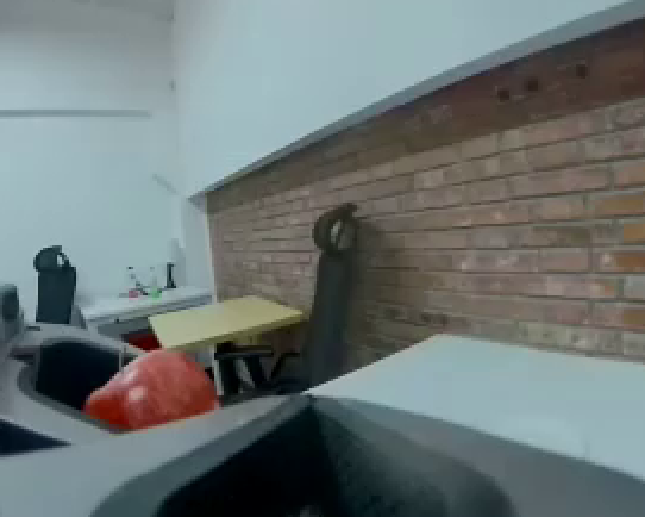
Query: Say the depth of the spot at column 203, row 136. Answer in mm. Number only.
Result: 1954
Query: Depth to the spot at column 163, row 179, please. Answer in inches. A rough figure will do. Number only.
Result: 93
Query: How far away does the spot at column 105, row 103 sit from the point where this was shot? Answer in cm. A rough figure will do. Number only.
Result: 215
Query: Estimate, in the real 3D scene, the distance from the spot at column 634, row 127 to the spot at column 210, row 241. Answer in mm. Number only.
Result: 2392
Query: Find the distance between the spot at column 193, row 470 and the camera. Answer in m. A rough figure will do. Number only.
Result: 0.07
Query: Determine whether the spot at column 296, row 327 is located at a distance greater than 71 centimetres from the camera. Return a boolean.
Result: True
